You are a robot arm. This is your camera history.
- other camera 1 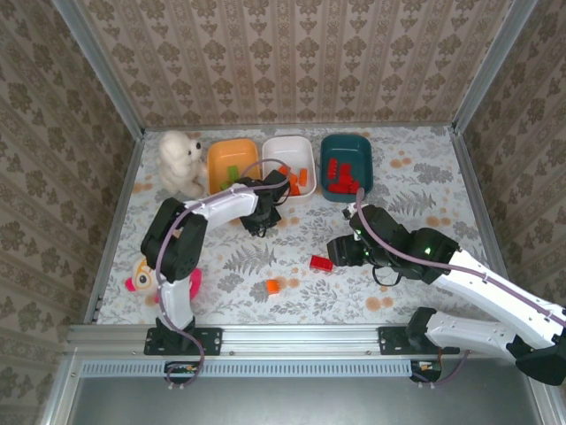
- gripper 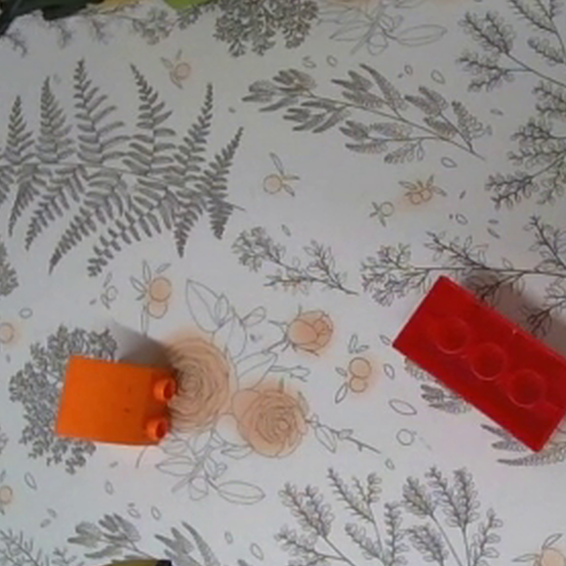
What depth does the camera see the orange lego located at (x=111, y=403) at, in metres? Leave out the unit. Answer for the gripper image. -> 0.312
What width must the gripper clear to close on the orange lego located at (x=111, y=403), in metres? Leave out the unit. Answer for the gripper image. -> 0.043
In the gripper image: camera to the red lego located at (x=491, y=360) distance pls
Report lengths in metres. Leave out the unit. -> 0.276
